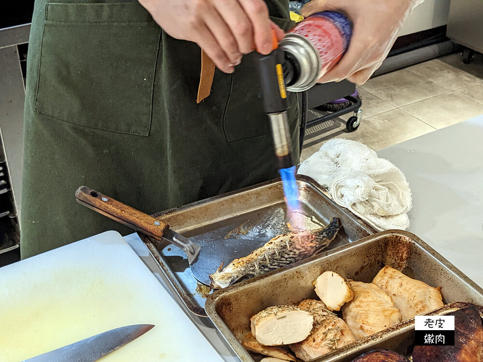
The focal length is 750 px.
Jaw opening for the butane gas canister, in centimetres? 6.3cm.
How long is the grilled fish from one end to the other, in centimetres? 18.1cm.
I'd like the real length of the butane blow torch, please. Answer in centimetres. 15.3cm.
